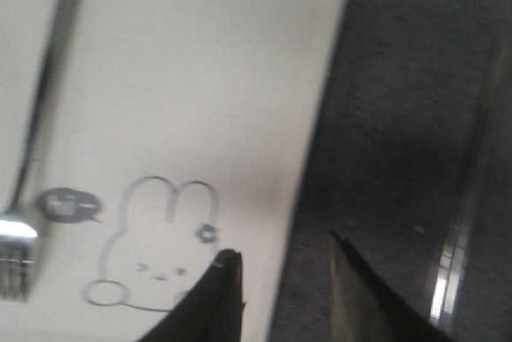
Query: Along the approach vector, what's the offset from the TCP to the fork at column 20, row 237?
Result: About 0.094 meters
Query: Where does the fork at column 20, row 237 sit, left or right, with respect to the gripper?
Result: Left
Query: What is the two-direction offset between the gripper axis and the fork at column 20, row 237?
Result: Left: 0.134 meters, then down: 0.043 meters
